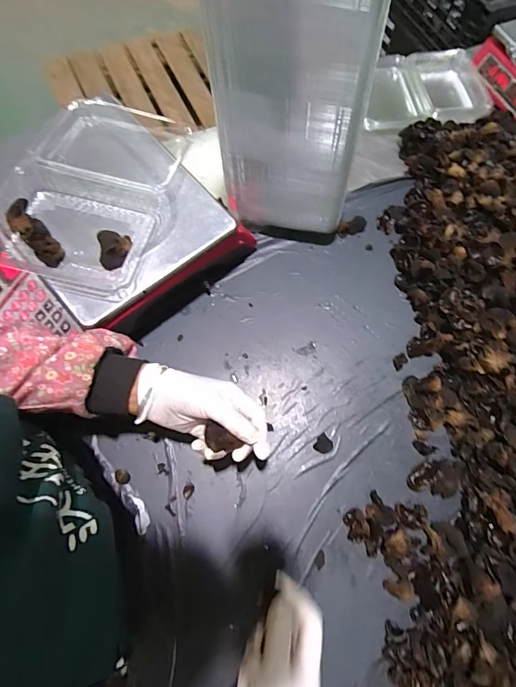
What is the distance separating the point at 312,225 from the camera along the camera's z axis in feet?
1.862

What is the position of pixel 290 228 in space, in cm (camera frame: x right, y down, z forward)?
(5.5, -19.0, 58.3)

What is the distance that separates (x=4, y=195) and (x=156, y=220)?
18.4cm

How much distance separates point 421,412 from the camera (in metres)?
0.523

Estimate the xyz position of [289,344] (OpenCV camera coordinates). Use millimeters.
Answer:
(52, -7, 565)

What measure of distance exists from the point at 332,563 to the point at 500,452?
0.816 feet

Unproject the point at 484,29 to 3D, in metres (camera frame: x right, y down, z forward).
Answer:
(0.482, -0.679, 0.668)

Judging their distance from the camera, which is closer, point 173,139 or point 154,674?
point 154,674

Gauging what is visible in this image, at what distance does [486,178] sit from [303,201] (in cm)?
30.9

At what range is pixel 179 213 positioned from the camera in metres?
0.511

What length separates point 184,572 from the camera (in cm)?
49.8

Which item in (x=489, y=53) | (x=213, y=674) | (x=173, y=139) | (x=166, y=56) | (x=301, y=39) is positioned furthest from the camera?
(x=166, y=56)

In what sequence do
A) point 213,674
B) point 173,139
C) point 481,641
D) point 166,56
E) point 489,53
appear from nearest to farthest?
1. point 481,641
2. point 213,674
3. point 173,139
4. point 489,53
5. point 166,56

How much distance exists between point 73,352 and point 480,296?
51.6 cm

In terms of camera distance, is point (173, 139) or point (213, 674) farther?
point (173, 139)

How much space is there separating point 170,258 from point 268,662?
416 mm

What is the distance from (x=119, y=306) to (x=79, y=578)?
266 millimetres

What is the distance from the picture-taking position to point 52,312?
51.9 centimetres

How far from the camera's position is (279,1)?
29.9 cm

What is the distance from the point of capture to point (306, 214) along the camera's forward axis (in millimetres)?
548

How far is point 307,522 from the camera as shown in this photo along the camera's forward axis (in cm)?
50.4

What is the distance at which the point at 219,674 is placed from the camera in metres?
0.467

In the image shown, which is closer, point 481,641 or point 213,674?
point 481,641
